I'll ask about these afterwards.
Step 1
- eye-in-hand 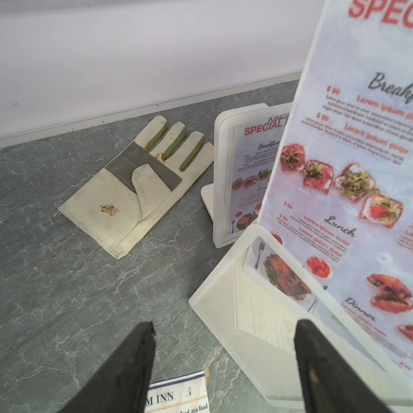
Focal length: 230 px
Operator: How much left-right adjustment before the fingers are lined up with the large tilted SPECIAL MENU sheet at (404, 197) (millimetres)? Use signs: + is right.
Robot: +97
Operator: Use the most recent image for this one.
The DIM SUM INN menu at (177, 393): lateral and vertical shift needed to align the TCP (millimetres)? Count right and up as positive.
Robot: (-56, -252)
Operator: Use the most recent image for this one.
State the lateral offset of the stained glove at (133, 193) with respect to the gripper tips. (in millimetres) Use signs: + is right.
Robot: -148
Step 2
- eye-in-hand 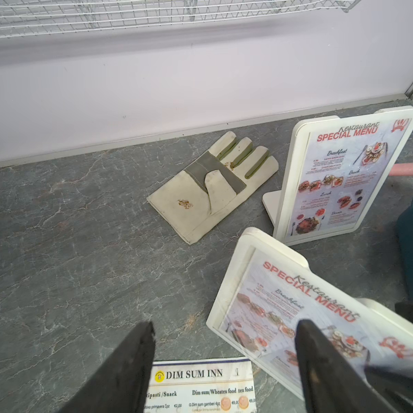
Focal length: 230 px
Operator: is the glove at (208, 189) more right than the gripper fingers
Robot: no
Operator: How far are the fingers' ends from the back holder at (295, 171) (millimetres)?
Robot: 252
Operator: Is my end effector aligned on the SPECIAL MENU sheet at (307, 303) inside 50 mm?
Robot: no
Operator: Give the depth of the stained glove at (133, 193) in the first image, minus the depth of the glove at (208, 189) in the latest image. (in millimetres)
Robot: -68
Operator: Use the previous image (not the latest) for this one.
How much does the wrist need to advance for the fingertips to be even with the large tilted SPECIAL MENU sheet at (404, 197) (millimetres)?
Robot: 47
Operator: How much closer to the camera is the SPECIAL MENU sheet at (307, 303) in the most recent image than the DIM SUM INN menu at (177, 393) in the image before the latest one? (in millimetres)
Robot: 125
